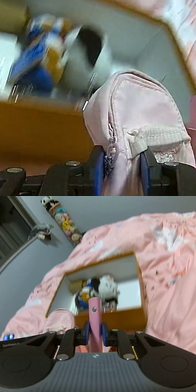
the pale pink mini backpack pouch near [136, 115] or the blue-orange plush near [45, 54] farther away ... blue-orange plush
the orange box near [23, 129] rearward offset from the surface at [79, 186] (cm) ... 13
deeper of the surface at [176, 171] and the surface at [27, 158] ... surface at [27, 158]
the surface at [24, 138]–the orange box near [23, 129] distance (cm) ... 2
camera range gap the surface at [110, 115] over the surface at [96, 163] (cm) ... 3
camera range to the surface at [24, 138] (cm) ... 24
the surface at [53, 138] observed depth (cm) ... 25
